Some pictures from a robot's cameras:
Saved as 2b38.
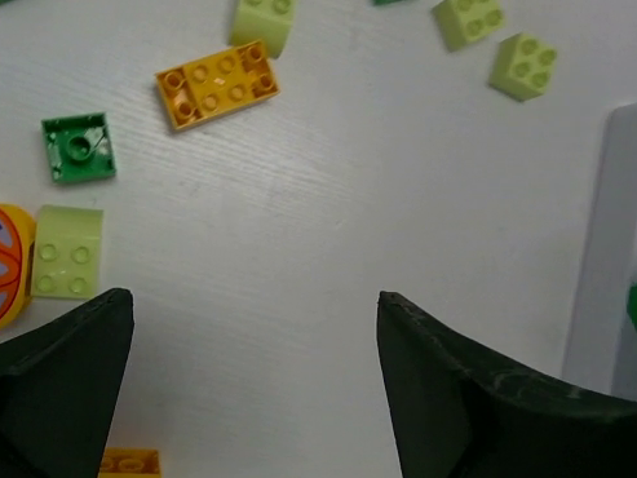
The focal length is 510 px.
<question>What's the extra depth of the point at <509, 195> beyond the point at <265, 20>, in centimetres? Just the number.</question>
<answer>8.6</answer>
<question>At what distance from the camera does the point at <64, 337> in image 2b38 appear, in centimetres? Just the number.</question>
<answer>9.9</answer>
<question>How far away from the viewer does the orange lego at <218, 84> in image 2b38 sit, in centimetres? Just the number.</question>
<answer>27.6</answer>
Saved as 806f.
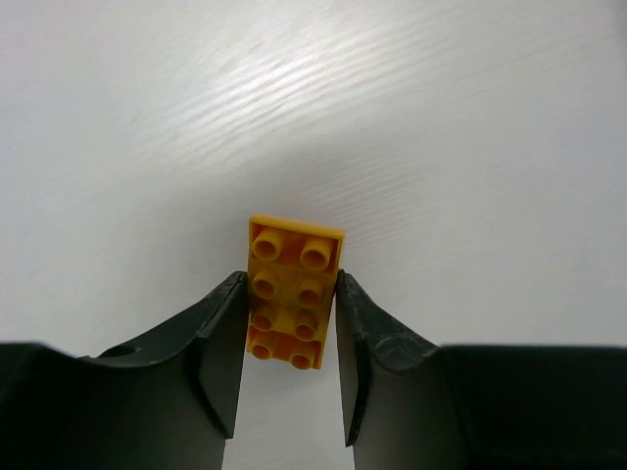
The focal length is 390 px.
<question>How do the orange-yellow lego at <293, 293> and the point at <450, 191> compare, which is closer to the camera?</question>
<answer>orange-yellow lego at <293, 293></answer>
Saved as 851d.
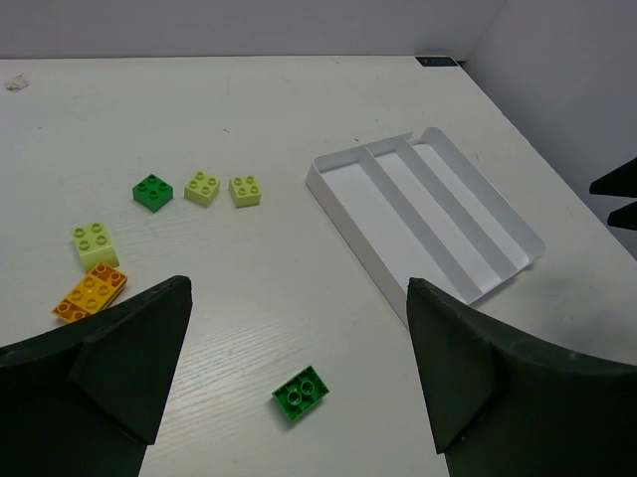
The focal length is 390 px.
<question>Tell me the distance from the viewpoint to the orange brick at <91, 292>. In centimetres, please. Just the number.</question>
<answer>36.5</answer>
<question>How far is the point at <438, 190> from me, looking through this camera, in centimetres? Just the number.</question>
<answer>59.1</answer>
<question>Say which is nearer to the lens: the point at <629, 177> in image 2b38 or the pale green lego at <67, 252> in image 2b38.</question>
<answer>pale green lego at <67, 252> in image 2b38</answer>
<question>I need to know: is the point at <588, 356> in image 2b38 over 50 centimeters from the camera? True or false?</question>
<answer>False</answer>
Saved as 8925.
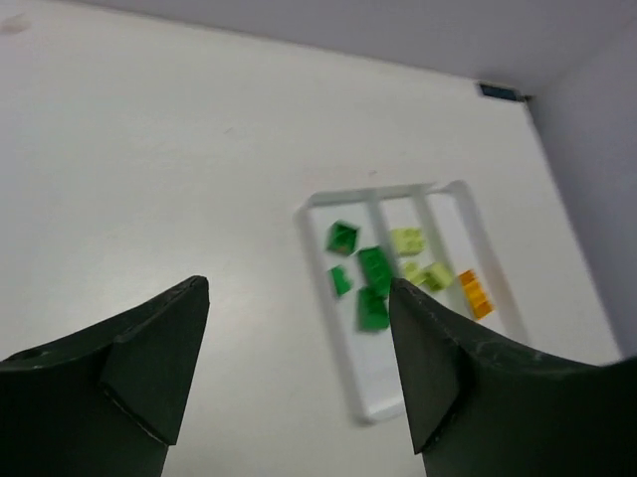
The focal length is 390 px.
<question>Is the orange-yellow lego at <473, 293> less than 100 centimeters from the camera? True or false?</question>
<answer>True</answer>
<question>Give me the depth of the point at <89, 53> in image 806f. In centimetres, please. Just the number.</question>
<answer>17.7</answer>
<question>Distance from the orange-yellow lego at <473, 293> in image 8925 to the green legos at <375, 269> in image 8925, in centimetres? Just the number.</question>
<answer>14.8</answer>
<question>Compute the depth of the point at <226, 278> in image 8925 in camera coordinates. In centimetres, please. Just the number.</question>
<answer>43.6</answer>
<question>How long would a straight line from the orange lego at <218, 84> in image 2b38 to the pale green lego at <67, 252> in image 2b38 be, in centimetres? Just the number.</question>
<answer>12.0</answer>
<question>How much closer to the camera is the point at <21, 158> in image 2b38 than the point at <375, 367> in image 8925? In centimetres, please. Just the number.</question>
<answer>20.6</answer>
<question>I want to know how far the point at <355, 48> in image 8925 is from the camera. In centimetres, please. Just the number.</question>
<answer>61.6</answer>
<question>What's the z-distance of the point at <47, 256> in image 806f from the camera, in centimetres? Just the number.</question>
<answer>20.2</answer>
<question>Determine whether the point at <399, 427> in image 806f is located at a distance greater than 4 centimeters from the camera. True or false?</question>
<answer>True</answer>
